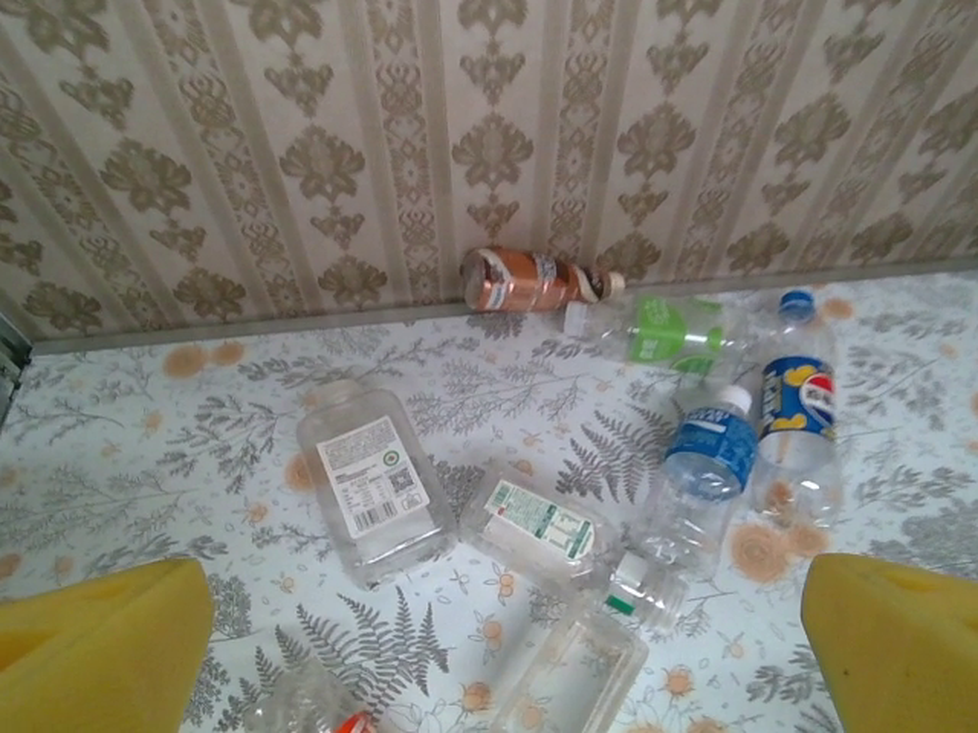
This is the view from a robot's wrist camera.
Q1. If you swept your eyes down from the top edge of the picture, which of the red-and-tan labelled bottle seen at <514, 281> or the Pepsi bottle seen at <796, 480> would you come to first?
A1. the red-and-tan labelled bottle

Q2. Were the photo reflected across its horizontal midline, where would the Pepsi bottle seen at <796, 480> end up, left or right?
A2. right

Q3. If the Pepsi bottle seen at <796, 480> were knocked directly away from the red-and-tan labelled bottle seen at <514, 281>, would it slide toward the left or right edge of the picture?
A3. right

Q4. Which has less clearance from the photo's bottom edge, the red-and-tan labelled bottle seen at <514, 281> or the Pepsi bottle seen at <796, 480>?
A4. the Pepsi bottle

